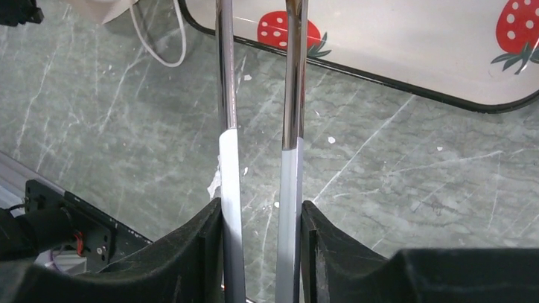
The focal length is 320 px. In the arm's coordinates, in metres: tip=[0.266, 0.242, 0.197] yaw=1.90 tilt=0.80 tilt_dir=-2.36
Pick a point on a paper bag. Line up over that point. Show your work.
Paper bag: at (109, 7)
Where the gripper would land: (349, 154)
Gap right in the picture ≈ -0.290 m
Gap up in the picture ≈ 0.166 m
Picture right, in the arm's axes = (cos(yaw), sin(yaw)) = (cos(1.90), sin(1.90)) = (-0.323, 0.946)
Picture up, in the arm's axes = (-sin(yaw), cos(yaw)) = (-0.946, -0.323)
Move = gap right × picture right + gap up × picture up = -0.290 × (-0.323, 0.946) + 0.166 × (-0.946, -0.323) = (-0.063, -0.328) m
Target = tip + move = (0.266, 0.242) + (-0.063, -0.328) = (0.203, -0.086) m
Distance to move = √((-0.063)² + (-0.328)²) = 0.334 m
Already lined up (within 0.02 m)? 0.334 ≥ 0.02, so no
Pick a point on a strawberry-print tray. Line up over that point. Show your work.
Strawberry-print tray: at (470, 47)
Where the gripper would land: (349, 154)
Gap right in the picture ≈ 0.096 m
Gap up in the picture ≈ 0.094 m
Picture right, in the arm's axes = (cos(yaw), sin(yaw)) = (cos(1.90), sin(1.90)) = (-0.323, 0.946)
Picture up, in the arm's axes = (-sin(yaw), cos(yaw)) = (-0.946, -0.323)
Move = gap right × picture right + gap up × picture up = 0.096 × (-0.323, 0.946) + 0.094 × (-0.946, -0.323) = (-0.120, 0.060) m
Target = tip + move = (0.266, 0.242) + (-0.120, 0.060) = (0.146, 0.302) m
Distance to move = √((-0.120)² + 0.060²) = 0.134 m
Already lined up (within 0.02 m)? 0.134 ≥ 0.02, so no
